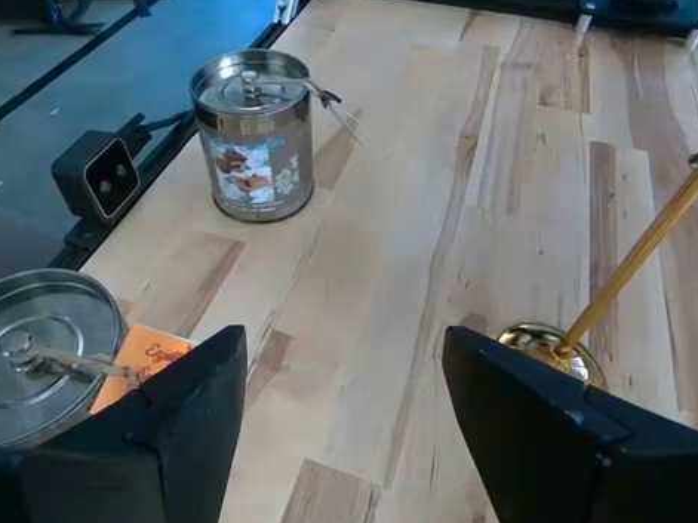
From the viewpoint of this photo, the point at (x=575, y=37) is 531mm away.
The depth of the point at (x=381, y=271) is 317mm.
From the point at (x=144, y=353) to the point at (x=506, y=180) it is 302mm.
Checking the point at (x=98, y=22) against the point at (x=506, y=180), the one with less depth is the point at (x=506, y=180).
From the viewpoint of this photo, the point at (x=144, y=353) is 172mm away.
